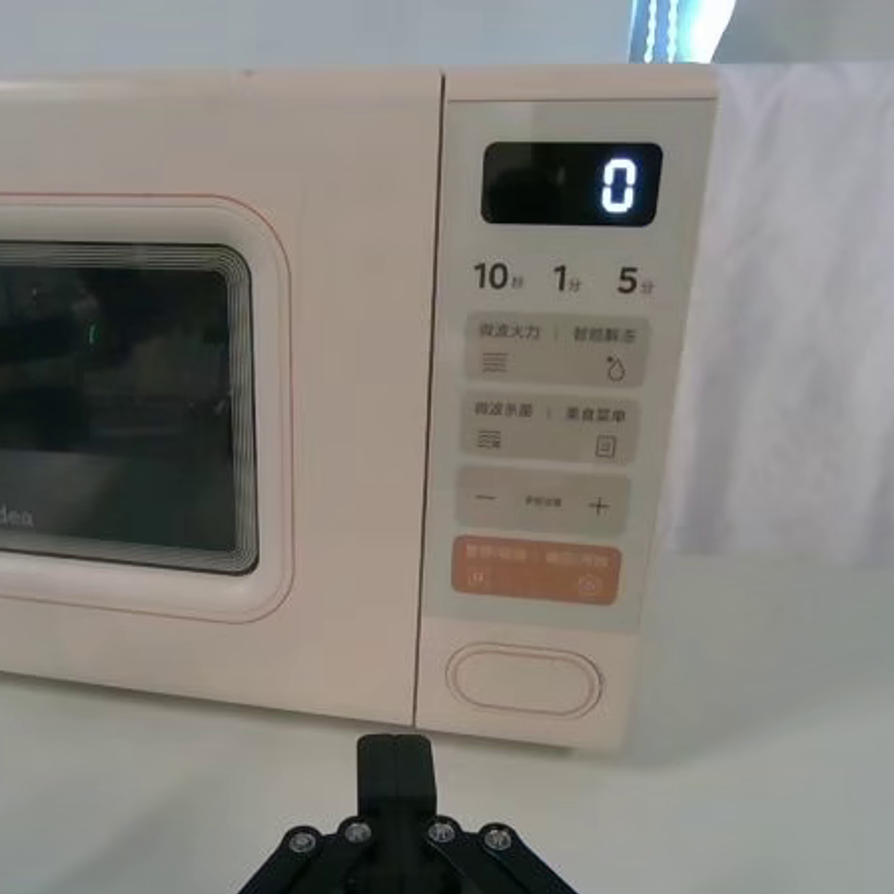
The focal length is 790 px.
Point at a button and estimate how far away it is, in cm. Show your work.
Location: (525, 681)
Edge pixels: (446, 671), (602, 688)
Size in pixels = sqrt((602 - 446)**2 + (688 - 671)**2) = 157 px
Real size ~ 5.8 cm
Distance = focal length * real size / size in pixels = 790 * 5.8 / 157 = 29.2 cm
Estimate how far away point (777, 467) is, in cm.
54.9
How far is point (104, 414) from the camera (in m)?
0.30
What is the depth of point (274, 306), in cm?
26.7
